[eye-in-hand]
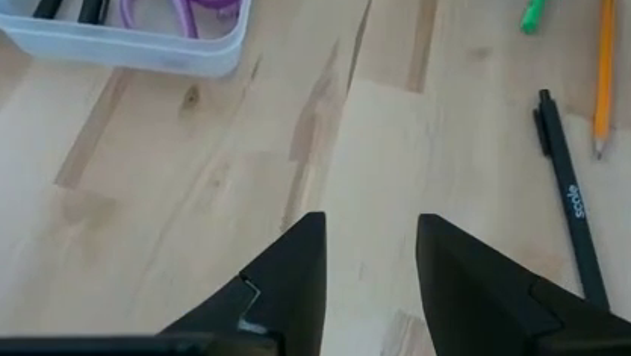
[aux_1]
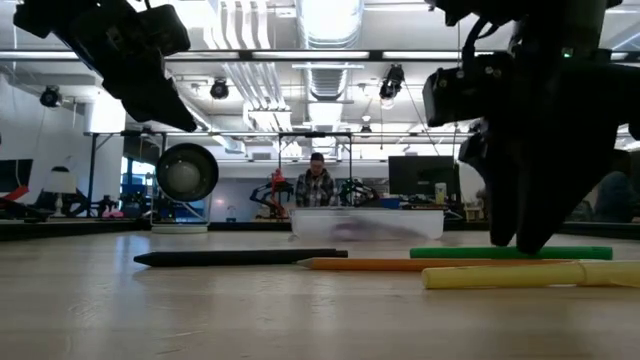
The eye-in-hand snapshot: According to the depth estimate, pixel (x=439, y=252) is 0.088 meters from the camera.
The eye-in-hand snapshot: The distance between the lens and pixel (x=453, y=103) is 0.288 meters.
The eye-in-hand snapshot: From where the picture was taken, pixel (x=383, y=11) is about 0.314 meters away.
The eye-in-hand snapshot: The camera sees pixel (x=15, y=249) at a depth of 0.231 meters.
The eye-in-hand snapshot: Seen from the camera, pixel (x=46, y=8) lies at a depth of 0.278 meters.
